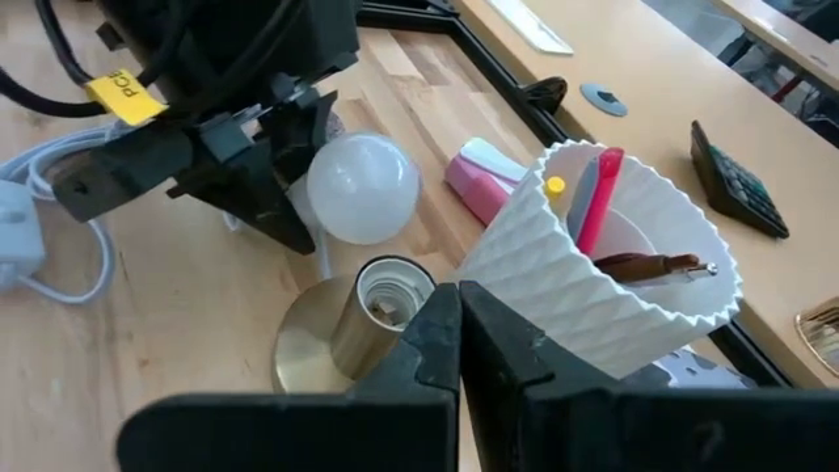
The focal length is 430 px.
(1) How wide does the hand have to open to take the lightbulb at [362, 178], in centimetres? Leave out the unit.
Solution: 5.5
(2) How far does the camera sit from the lightbulb at [362, 178], in centimetres? Leave out the unit.
Solution: 20.2
